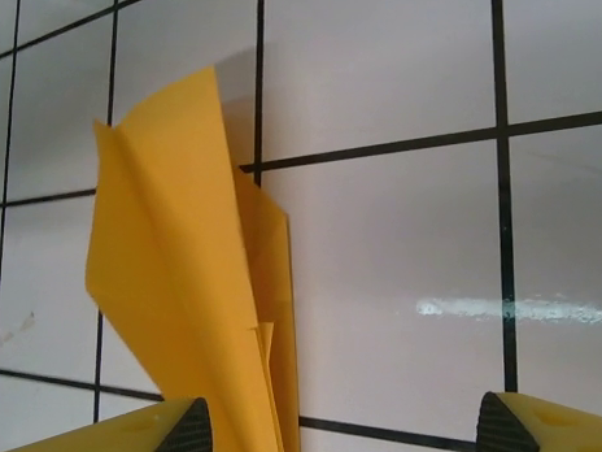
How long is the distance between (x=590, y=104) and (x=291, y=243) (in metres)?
0.115

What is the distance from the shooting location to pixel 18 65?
334 millimetres

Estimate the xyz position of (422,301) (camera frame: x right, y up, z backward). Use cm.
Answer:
(4.1, -2.6, -17.1)

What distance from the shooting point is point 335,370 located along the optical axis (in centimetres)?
18.7

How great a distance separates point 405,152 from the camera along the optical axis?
7.10 inches

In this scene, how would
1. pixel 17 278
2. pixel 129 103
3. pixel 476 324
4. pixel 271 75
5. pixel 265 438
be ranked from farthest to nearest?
pixel 17 278
pixel 129 103
pixel 271 75
pixel 265 438
pixel 476 324

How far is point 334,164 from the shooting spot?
0.644 feet

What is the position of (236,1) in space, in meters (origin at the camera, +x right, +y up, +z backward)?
(-0.029, 0.101, -0.234)

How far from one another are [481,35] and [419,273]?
8.3cm

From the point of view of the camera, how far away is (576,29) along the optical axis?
152 millimetres

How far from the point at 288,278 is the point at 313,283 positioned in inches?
0.43

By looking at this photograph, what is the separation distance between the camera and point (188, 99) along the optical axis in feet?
0.666

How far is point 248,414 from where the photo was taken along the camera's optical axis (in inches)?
7.52

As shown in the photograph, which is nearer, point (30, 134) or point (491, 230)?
point (491, 230)

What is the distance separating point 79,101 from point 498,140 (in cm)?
23.2

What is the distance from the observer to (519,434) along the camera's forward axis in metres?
0.071

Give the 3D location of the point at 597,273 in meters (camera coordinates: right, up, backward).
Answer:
(0.086, -0.014, -0.143)

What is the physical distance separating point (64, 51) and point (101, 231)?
6.36 inches

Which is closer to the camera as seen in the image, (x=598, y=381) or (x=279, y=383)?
(x=598, y=381)

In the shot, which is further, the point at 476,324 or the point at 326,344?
the point at 326,344

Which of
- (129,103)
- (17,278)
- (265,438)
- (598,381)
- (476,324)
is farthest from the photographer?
(17,278)

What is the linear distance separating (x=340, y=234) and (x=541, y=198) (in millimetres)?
71

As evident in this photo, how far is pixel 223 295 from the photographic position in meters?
0.195
